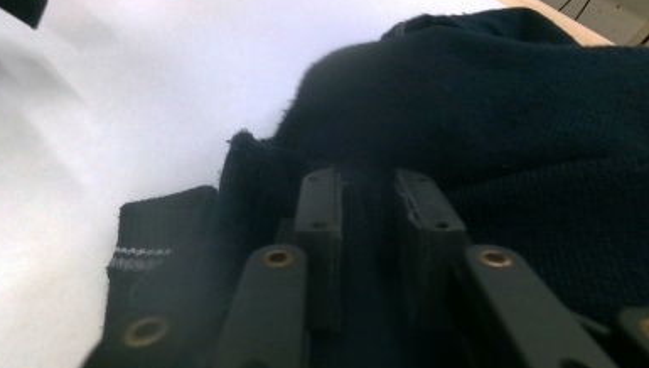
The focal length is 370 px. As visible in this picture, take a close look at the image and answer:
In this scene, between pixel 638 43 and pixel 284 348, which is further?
pixel 638 43

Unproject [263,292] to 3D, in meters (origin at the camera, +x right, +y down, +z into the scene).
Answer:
(-0.010, 0.018, 0.062)

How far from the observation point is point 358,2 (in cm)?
30.2

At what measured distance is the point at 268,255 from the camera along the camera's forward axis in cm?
7.2

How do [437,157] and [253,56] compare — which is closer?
[437,157]

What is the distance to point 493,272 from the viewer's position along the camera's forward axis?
0.215ft

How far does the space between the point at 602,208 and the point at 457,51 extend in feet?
0.309

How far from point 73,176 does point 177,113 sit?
0.061 metres

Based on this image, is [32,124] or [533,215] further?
[32,124]

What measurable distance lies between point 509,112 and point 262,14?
21.1 cm

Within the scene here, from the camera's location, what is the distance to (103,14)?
248 millimetres

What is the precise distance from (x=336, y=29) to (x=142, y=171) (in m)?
0.175

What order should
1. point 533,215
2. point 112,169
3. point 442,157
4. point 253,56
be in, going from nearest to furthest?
point 533,215, point 442,157, point 112,169, point 253,56

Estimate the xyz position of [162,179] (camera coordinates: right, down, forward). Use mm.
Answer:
(-81, -2, 184)

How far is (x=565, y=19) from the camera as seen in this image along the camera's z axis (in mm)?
383

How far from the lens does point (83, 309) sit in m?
0.147

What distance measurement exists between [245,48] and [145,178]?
11.7 centimetres

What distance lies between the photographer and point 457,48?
0.158m

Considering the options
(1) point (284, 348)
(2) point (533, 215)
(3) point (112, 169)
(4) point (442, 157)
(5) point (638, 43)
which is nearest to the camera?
(1) point (284, 348)

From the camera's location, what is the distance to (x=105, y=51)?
8.99 inches

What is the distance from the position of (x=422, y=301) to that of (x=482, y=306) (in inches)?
0.79

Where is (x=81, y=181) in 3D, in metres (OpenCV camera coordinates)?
(-0.116, -0.001, 0.178)

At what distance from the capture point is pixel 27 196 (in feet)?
0.557
